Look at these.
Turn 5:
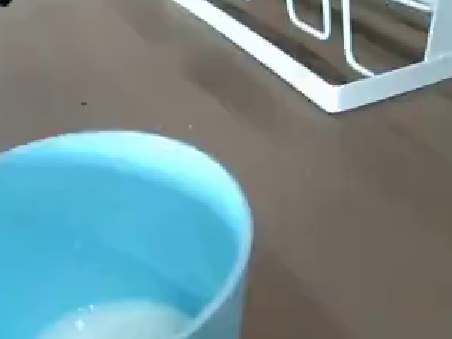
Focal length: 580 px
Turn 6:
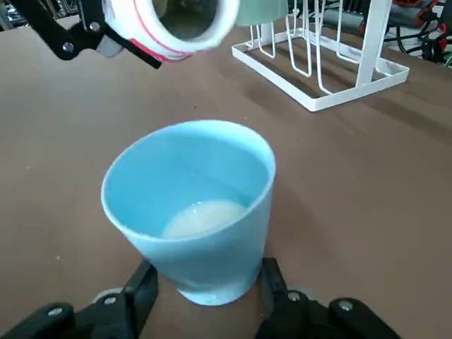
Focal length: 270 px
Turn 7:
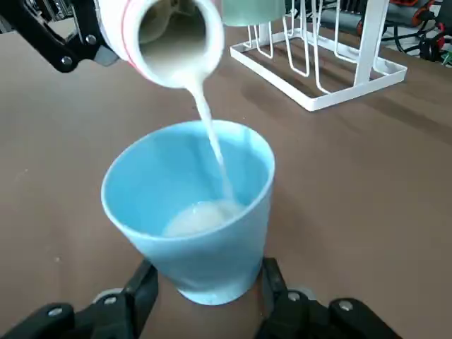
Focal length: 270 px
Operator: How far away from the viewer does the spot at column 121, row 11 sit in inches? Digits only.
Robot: 4.1
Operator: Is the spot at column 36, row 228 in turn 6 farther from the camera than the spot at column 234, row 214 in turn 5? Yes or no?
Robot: yes
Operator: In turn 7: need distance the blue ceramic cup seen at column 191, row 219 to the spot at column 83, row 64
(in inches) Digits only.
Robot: 20.4
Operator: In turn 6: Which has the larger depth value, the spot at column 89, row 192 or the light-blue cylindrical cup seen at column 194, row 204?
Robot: spot at column 89, row 192
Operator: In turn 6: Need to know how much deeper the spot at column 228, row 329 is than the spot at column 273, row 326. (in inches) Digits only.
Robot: 2.6
